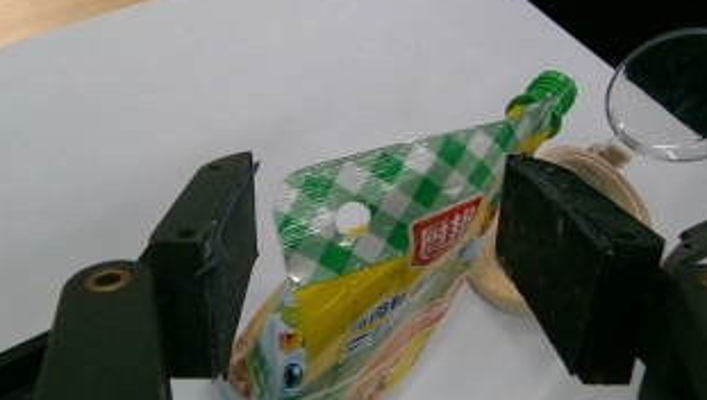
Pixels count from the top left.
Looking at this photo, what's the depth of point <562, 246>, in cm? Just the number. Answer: 8.5
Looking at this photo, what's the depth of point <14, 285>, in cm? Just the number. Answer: 23.9
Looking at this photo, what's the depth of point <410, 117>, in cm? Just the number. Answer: 41.3
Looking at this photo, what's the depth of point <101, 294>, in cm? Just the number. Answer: 6.7
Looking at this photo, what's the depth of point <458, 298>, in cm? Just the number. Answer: 33.6
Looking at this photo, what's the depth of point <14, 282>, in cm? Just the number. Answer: 24.0
